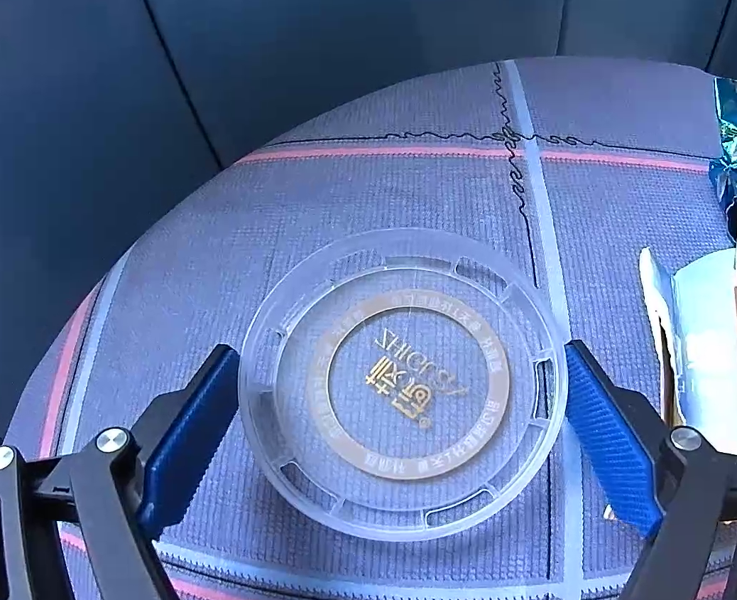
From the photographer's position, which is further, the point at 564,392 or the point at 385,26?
the point at 385,26

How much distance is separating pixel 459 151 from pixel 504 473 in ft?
0.39

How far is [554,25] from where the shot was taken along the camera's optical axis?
354 millimetres

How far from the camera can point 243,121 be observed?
266mm

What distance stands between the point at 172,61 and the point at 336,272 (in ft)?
0.58

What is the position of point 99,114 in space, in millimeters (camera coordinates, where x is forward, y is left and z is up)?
(199, 156, 99)

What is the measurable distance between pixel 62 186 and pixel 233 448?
0.21 m

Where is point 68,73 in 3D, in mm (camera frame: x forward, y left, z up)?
(170, 164, 112)

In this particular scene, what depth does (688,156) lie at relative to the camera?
0.478ft

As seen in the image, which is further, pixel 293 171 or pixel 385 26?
pixel 385 26

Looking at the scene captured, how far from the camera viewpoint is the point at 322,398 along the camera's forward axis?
0.402ft

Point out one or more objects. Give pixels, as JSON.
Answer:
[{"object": "clear plastic lid", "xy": [401, 385]}]

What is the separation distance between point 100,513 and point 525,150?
17.3 cm

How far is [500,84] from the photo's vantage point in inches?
6.95

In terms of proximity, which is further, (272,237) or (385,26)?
(385,26)

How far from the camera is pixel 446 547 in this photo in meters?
0.10

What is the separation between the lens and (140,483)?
0.225 feet

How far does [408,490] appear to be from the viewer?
0.11 metres
